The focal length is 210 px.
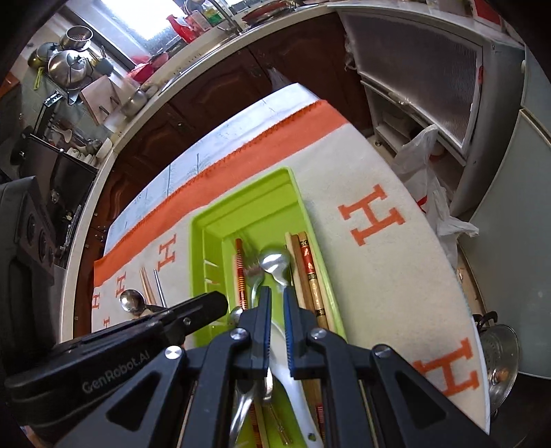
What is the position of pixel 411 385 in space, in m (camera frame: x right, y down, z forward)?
(0.045, 0.049, 0.046)

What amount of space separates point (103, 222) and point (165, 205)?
0.473 m

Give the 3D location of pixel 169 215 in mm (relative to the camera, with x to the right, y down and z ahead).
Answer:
(-175, -36, 316)

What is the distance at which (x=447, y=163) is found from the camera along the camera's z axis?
1.737 feet

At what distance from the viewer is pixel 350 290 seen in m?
0.154

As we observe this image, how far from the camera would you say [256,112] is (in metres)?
0.343

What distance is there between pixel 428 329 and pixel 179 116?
0.925 m

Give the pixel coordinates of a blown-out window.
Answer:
(151, 24)

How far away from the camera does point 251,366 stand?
2.54 inches

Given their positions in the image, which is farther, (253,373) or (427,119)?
(427,119)

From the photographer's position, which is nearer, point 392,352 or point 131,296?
point 392,352

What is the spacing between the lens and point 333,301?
0.118m

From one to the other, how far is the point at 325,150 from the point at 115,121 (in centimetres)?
117.2

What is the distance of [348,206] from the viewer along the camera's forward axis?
0.182 metres

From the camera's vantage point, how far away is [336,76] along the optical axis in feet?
2.160

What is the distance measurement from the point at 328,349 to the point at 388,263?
0.346 ft

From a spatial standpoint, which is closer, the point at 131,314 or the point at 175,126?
the point at 131,314

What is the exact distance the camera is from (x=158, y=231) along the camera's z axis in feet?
1.039
